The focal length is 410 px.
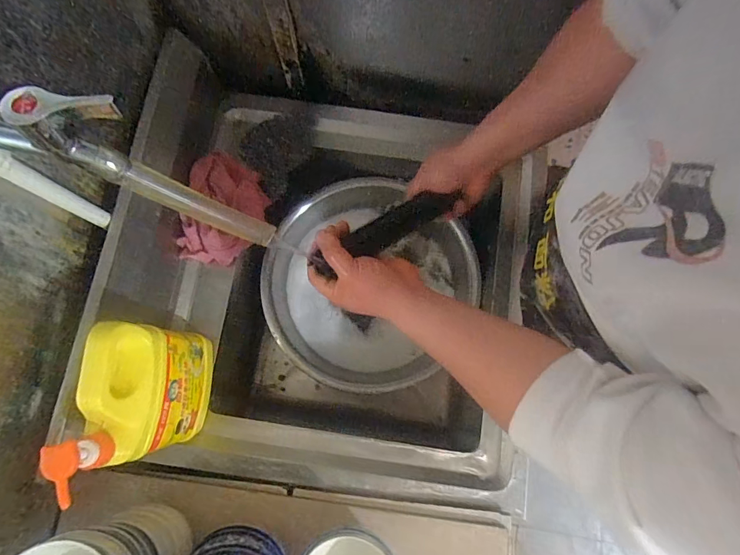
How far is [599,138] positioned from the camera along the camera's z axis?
376 millimetres

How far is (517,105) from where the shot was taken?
483 mm

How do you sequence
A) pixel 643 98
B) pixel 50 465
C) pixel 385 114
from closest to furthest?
pixel 643 98 < pixel 50 465 < pixel 385 114

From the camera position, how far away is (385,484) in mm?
589

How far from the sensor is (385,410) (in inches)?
32.45

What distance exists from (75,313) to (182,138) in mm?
286

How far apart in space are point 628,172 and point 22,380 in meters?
0.65

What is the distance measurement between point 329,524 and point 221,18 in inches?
28.70

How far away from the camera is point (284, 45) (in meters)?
0.64

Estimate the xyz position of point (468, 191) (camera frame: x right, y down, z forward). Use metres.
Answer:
(0.137, -0.120, 0.573)

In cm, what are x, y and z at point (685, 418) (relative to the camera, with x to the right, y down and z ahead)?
(18.4, 8.2, 24.1)

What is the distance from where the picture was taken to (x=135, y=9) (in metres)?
0.55

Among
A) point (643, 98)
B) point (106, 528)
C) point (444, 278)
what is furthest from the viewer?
point (444, 278)

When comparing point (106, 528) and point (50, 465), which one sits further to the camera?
point (106, 528)

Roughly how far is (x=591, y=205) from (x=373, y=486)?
0.47 meters

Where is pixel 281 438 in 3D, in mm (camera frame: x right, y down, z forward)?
(-126, 230, 591)

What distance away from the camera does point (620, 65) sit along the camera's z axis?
0.42m

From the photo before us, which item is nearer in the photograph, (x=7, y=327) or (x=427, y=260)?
(x=7, y=327)

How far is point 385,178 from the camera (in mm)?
781

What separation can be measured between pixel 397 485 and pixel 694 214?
496 mm

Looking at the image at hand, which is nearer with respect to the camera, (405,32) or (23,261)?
(23,261)

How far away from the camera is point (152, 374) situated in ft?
1.51

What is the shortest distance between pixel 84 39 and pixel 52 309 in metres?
0.32
